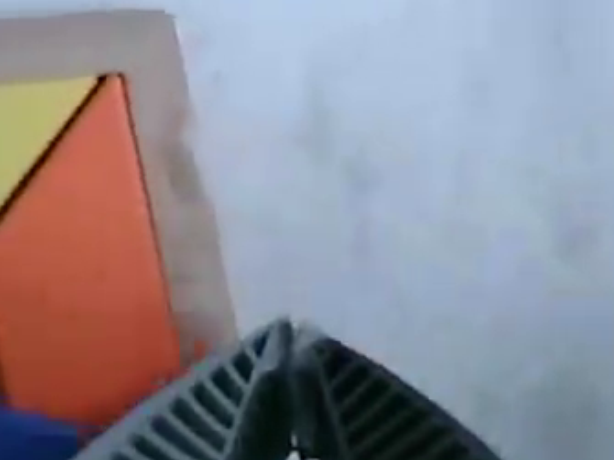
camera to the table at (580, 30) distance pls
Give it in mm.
176 mm.
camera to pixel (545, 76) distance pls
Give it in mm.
172 mm.
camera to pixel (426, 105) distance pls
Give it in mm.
162 mm.
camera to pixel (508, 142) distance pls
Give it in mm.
167 mm.
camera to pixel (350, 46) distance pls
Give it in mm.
158 mm.
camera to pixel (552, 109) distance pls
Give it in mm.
172 mm.
